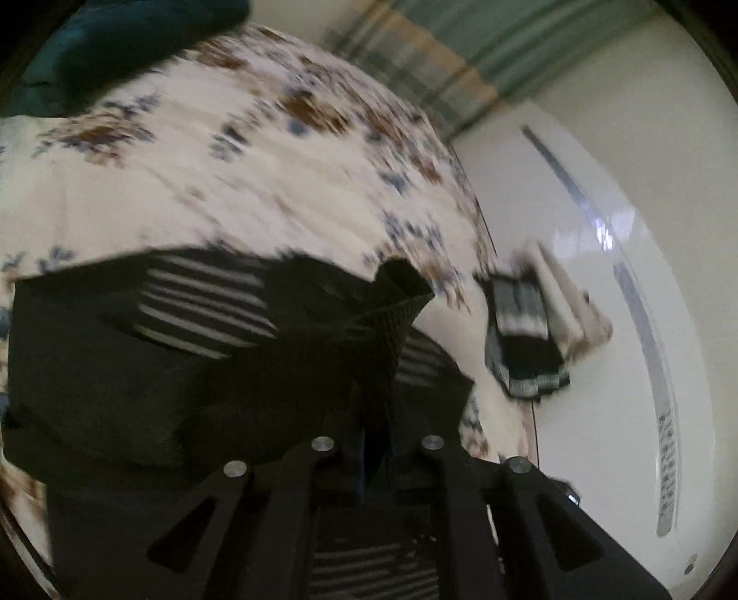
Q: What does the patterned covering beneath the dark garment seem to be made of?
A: Soft woven fabric
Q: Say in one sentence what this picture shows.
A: A robot gripper is over a dark striped garment laid out on a floral cloth, with a few other pieces of fabric off to the right.
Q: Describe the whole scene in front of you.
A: A dark garment with pale stripes is spread over a cream cloth with a blue and brown floral pattern, and the dark gripper reaches in from the bottom. To the right, a small pile of dark, white and beige fabric lies near the edge of the cloth, next to a glossy white surface. A greenish striped or plaid fabric hangs at the top, and a dark teal item is in the upper left corner.
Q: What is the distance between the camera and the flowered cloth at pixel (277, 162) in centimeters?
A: About 35.6 cm
